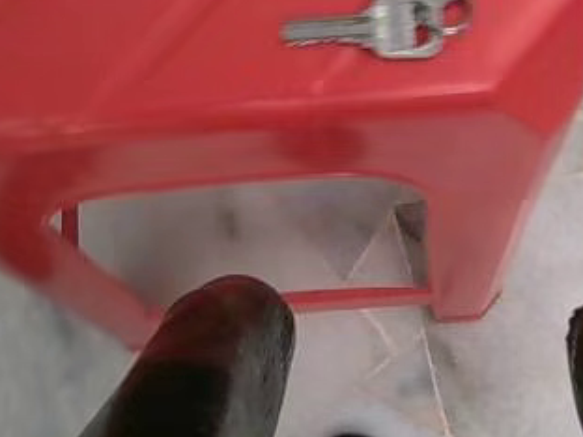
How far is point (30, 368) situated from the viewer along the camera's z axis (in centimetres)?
65.8

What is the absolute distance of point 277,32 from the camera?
227 millimetres

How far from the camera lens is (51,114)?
0.766 ft

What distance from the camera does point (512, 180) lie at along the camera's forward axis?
0.302 metres

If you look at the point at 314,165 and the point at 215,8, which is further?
the point at 314,165

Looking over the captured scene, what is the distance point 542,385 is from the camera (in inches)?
23.86

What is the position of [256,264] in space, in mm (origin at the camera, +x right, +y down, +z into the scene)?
(-28, 39, 646)

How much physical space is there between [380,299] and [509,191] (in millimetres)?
285

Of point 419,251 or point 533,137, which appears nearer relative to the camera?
point 533,137

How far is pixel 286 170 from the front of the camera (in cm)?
26.8

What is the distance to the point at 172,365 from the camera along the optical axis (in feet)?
0.239

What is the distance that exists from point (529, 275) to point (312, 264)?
18.5cm

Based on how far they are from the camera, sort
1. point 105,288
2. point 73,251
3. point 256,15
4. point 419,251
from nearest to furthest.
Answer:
point 256,15
point 73,251
point 105,288
point 419,251

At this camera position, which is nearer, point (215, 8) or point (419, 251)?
point (215, 8)

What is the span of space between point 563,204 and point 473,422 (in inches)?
7.96

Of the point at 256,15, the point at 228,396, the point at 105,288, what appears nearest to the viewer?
the point at 228,396

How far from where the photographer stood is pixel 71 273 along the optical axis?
0.409 m

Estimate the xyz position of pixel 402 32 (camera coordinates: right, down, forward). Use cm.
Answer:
(3.3, -5.5, 22.7)

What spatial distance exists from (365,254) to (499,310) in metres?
0.124

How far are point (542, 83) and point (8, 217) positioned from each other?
0.703 ft

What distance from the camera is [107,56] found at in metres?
0.233

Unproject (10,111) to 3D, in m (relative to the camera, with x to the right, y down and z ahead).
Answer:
(-0.082, -0.031, 0.236)

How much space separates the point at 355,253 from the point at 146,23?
0.426m
